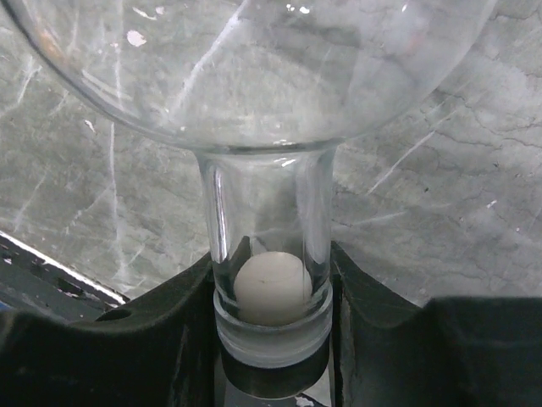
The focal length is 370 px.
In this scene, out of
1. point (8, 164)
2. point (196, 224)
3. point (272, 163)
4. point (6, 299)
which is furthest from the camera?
point (6, 299)

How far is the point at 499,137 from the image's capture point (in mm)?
113

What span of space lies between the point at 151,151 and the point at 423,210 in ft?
0.373

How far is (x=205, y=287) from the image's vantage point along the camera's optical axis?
0.097 meters

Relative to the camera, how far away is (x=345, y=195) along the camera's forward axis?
0.139 metres

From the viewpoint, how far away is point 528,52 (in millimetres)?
101

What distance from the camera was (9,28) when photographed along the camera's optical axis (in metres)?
0.159

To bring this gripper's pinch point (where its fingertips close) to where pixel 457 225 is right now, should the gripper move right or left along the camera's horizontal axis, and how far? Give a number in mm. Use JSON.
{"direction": "right", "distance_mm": 63}

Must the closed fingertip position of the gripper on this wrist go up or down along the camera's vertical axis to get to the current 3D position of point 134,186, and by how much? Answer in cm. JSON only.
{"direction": "up", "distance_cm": 2.6}

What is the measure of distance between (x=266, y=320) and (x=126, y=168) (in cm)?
10.6

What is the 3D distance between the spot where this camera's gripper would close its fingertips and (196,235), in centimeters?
4.5

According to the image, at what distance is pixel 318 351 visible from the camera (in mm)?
102

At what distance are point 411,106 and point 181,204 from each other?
0.342ft

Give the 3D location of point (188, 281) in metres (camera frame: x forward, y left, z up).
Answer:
(0.098, 0.021, -0.020)

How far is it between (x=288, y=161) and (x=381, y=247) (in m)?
0.064

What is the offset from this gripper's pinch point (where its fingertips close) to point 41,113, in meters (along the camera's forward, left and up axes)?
(0.023, 0.108, 0.059)

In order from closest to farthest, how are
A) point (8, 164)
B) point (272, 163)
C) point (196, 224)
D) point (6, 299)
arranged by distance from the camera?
point (272, 163) < point (196, 224) < point (8, 164) < point (6, 299)

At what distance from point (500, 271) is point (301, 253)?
0.273 ft

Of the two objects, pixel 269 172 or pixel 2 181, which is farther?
pixel 2 181

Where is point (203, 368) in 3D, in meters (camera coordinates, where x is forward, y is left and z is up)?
(0.090, 0.016, -0.040)

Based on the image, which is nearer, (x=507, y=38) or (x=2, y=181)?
(x=507, y=38)

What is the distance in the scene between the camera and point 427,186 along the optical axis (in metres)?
0.127

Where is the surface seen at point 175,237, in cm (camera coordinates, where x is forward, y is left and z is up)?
(17.7, 4.5, -1.6)

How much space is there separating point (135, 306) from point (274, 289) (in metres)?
0.034

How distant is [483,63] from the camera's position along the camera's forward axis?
0.348ft

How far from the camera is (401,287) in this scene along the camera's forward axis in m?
0.147
